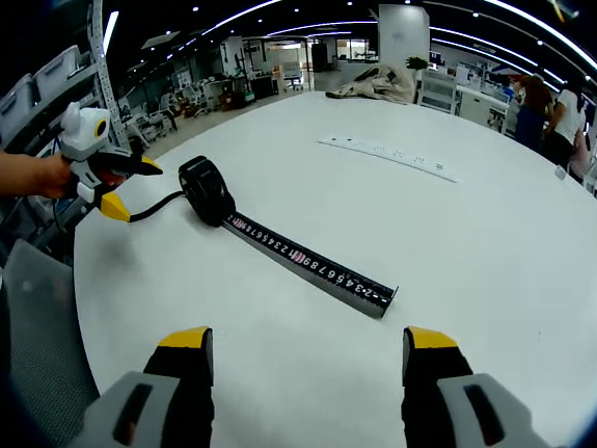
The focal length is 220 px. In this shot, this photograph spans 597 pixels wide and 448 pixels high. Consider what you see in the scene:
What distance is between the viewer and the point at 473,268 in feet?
0.625

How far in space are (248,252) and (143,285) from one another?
0.504ft

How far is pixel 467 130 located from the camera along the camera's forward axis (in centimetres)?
52.3

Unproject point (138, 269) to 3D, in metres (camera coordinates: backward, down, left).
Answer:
(-0.248, 0.063, 0.229)

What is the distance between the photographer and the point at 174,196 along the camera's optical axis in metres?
0.367

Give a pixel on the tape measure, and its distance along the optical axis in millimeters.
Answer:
(206, 188), 259 millimeters

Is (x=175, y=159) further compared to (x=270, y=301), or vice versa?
(x=175, y=159)

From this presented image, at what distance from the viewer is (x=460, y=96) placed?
6.042 feet

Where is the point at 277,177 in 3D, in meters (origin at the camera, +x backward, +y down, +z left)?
(-0.365, -0.079, 0.035)

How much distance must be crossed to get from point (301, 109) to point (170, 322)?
732 millimetres

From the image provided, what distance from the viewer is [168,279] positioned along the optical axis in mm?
233

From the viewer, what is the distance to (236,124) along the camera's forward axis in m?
0.664

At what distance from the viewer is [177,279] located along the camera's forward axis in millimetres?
232

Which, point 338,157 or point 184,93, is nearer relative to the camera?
point 338,157

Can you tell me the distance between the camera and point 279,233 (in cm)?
26.7

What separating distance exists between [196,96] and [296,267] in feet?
18.170

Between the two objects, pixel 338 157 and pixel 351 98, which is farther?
pixel 351 98
